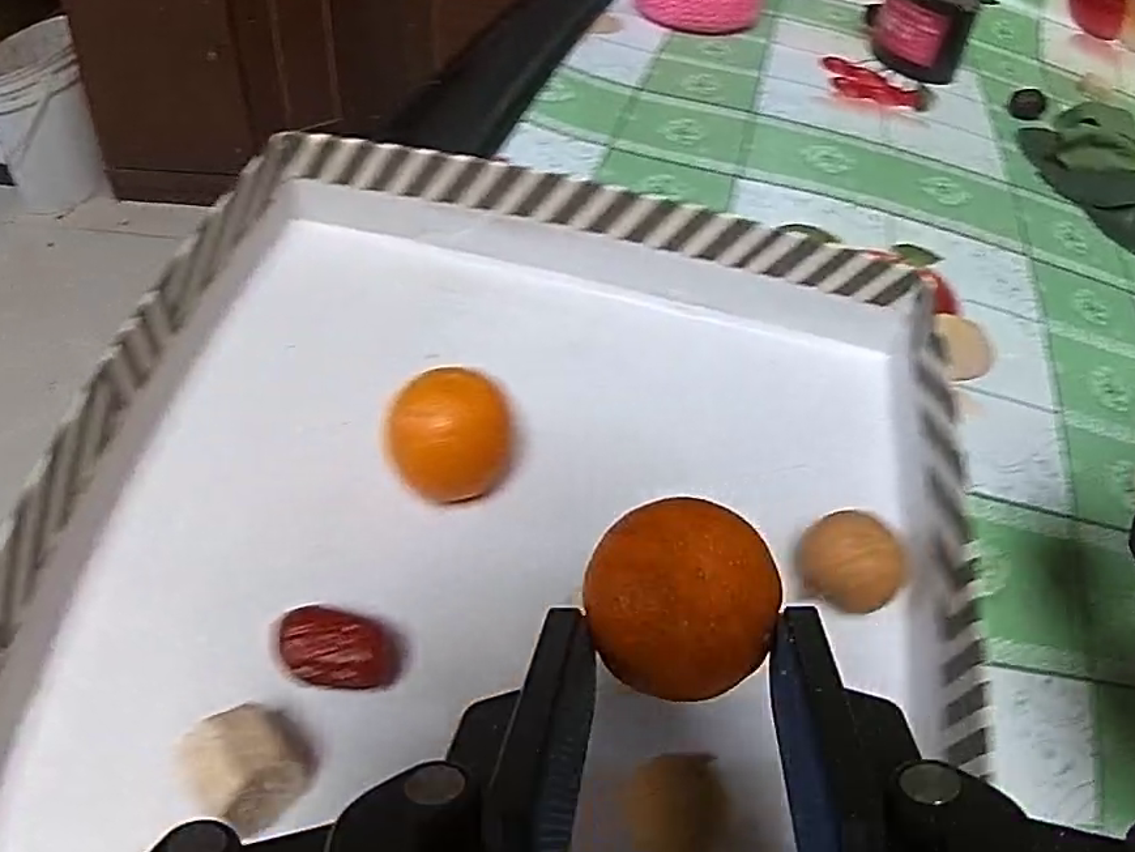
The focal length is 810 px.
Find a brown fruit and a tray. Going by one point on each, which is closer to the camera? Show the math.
Brown fruit: at (678, 591), depth ~ 11.2 cm
Tray: at (670, 349), depth ~ 25.7 cm
Depths: 11.2 < 25.7
Closer: brown fruit
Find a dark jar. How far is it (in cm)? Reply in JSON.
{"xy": [925, 18], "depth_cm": 41.1}
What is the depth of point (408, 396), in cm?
19.1
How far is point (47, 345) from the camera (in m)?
1.118
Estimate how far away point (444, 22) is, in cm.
126.3
